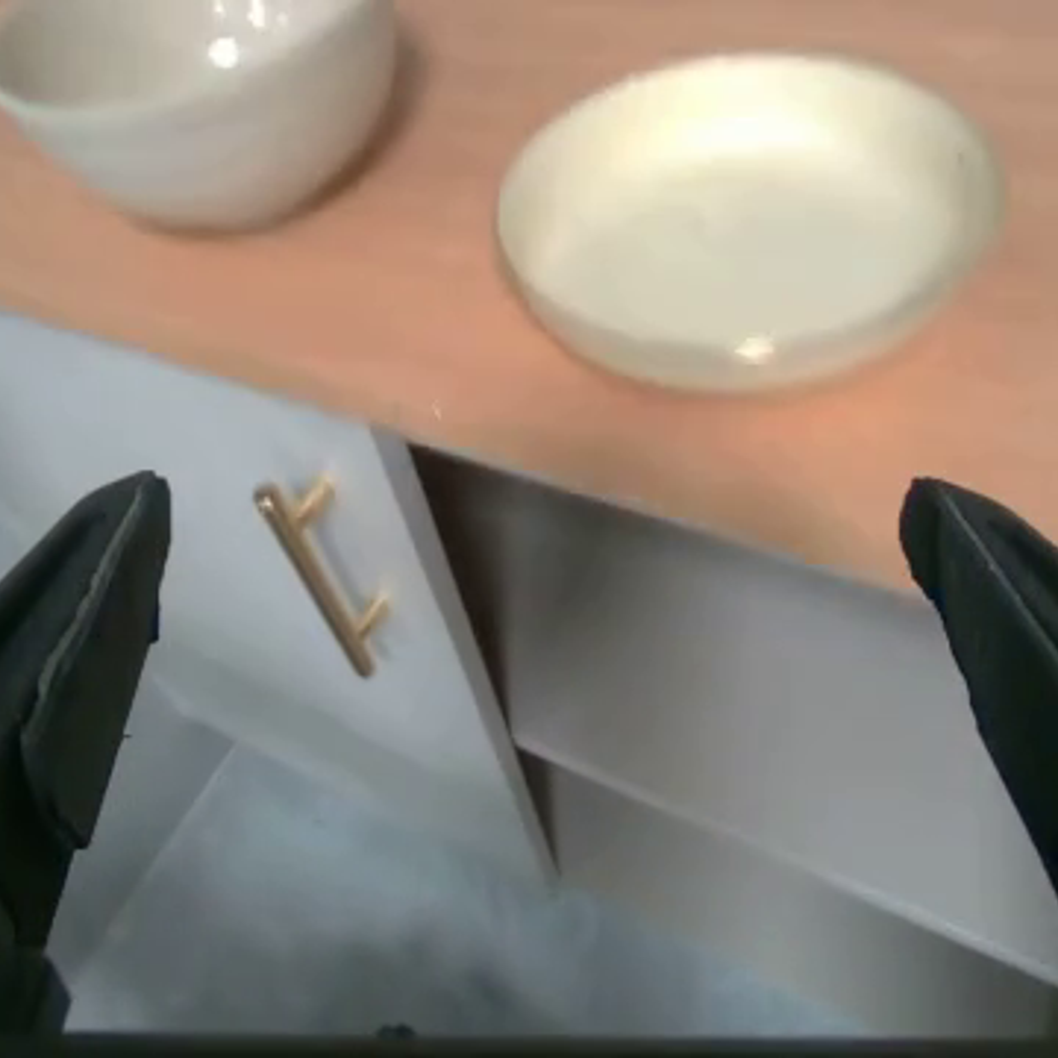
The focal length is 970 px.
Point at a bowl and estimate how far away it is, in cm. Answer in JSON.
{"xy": [198, 101], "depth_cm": 26.3}
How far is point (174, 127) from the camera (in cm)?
26.6
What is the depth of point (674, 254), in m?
0.283
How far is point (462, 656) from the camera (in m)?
0.481
